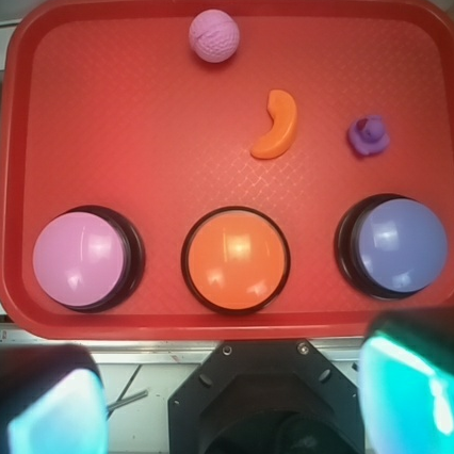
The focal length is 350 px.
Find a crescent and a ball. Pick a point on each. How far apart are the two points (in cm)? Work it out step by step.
Crescent: at (277, 126), depth ≈ 29.4 cm
Ball: at (213, 34), depth ≈ 28.1 cm
Offset in the image plane ≈ 9.0 cm
Depth offset = 29.4 - 28.1 = 1.3 cm
Straight-line distance = √(offset in the image plane² + depth offset²) = √(9.0² + 1.3²) = 9.1 cm
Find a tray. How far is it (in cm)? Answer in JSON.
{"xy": [127, 118], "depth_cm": 30.1}
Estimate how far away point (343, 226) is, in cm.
28.6
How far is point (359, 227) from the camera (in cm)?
26.8
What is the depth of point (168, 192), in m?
0.296
